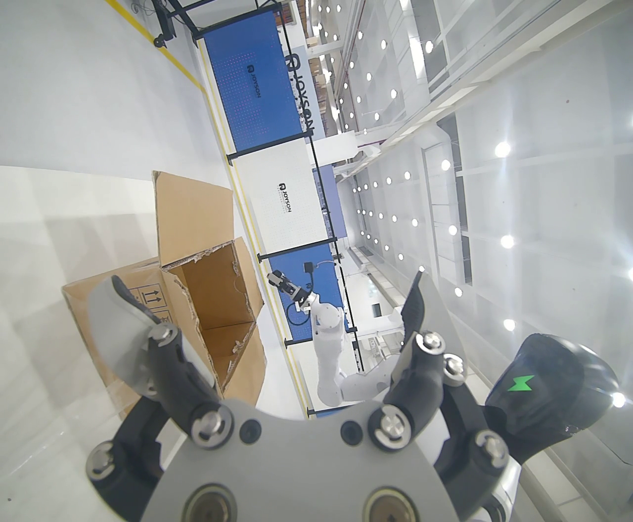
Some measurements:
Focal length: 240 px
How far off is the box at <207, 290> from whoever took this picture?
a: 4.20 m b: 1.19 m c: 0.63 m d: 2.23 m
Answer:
c
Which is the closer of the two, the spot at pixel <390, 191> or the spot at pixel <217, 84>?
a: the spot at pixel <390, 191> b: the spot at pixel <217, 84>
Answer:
b
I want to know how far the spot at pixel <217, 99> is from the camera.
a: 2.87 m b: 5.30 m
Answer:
a
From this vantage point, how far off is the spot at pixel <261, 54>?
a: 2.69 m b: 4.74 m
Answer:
a
